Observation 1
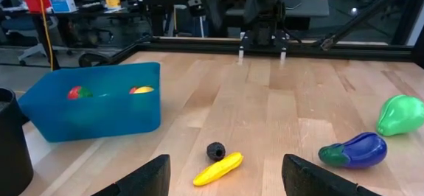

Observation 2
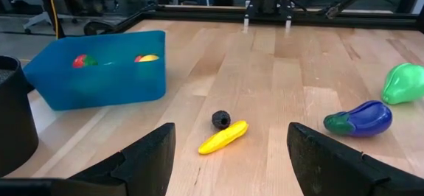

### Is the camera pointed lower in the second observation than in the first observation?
yes

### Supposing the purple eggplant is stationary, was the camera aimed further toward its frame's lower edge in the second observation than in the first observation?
yes

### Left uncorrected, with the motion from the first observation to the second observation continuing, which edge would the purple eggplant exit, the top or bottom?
top

